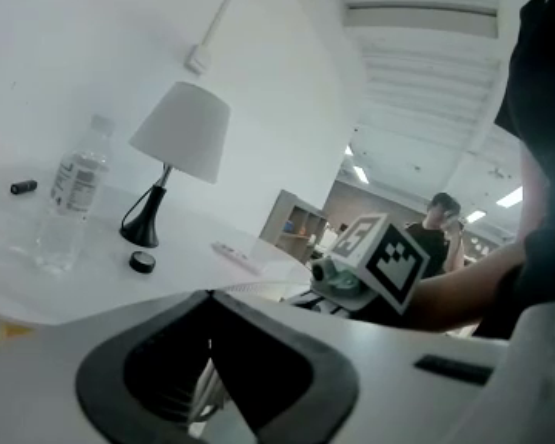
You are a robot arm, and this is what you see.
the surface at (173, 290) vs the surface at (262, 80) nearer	The surface at (173, 290)
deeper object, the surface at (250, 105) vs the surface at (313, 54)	The surface at (313, 54)
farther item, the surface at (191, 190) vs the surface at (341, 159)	The surface at (341, 159)
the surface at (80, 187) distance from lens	20.7 cm
